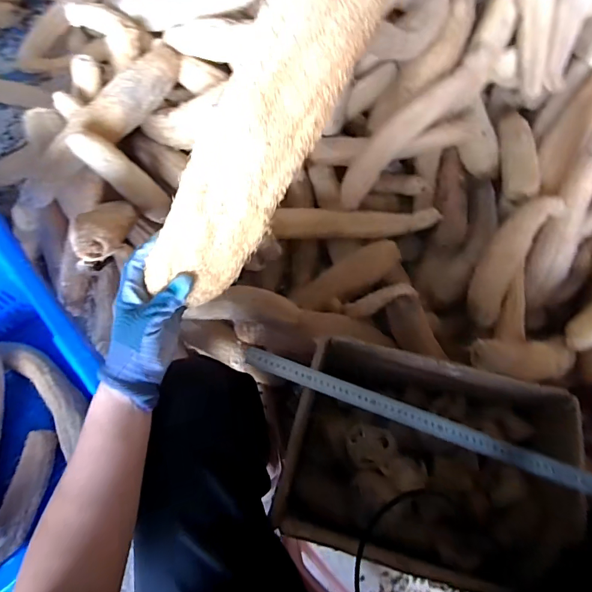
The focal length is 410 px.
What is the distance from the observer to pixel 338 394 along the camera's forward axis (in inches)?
24.28

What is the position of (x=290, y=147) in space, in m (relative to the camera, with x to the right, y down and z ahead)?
(-0.005, -0.134, 0.369)

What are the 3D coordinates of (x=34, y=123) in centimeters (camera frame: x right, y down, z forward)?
(-55.0, -36.3, 86.2)

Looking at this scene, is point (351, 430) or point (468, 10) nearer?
point (351, 430)

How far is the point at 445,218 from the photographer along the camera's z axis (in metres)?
0.918

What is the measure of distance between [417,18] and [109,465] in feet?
2.898

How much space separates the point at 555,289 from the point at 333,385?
1.887ft

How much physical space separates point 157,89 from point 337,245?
1.695 ft

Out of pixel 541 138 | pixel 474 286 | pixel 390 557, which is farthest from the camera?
pixel 541 138

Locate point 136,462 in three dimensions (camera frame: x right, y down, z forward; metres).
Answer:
(-0.155, 0.162, 0.407)

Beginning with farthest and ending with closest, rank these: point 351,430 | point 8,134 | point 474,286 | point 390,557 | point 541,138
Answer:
point 8,134 → point 541,138 → point 474,286 → point 351,430 → point 390,557

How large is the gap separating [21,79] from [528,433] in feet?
5.313

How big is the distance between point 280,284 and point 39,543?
73.1cm

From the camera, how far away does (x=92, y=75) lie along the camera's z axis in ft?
2.759

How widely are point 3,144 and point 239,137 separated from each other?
3.911 ft

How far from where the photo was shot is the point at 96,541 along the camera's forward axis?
1.196 feet

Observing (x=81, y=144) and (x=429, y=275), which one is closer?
(x=81, y=144)

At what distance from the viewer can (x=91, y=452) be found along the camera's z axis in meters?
0.376

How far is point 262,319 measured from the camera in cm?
74.9

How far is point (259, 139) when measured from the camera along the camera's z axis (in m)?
0.354

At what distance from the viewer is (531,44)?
2.613ft

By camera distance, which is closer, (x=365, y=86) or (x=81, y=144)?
(x=81, y=144)

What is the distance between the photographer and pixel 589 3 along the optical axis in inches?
29.81
